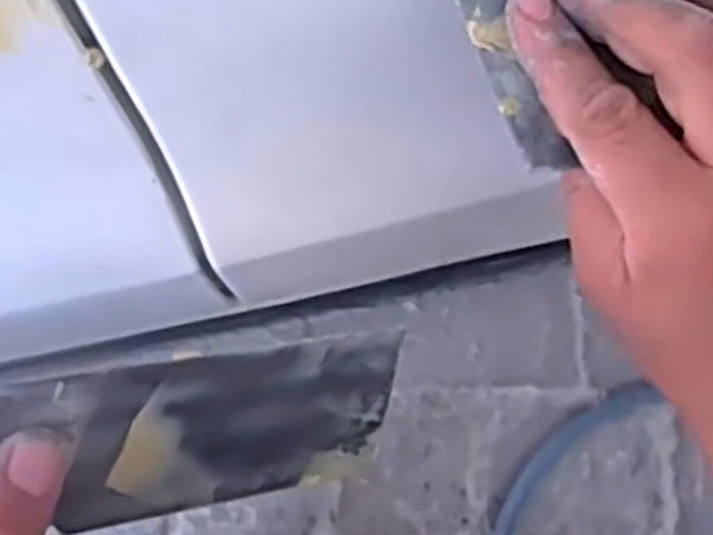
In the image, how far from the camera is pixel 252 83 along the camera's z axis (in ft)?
1.246

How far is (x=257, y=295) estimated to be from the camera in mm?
565

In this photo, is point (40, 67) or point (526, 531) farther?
point (526, 531)

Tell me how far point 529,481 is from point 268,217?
1.582ft

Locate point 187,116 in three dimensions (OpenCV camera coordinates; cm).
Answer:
(-6.5, -5.8, 39.2)

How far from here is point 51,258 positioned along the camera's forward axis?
47.4 cm

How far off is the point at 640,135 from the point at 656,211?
24mm

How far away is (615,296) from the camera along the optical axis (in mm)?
327

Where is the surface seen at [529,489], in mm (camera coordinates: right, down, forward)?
(152, 196, 851)

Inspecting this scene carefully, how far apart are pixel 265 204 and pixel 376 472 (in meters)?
0.477

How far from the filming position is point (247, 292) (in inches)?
22.09

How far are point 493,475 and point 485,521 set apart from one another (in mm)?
42

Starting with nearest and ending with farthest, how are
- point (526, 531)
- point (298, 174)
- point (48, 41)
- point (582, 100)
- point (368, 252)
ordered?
point (582, 100) < point (48, 41) < point (298, 174) < point (368, 252) < point (526, 531)

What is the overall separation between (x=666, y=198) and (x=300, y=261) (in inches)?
11.62

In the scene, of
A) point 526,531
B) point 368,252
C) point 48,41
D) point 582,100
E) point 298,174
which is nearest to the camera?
point 582,100

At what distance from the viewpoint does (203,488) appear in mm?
356

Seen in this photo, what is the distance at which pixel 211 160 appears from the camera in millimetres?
422

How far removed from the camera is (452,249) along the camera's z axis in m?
0.573

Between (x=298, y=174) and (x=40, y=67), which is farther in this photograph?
(x=298, y=174)

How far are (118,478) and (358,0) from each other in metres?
0.179

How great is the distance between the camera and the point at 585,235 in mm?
333

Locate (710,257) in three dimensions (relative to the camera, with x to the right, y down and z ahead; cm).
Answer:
(10.6, -0.3, 29.0)
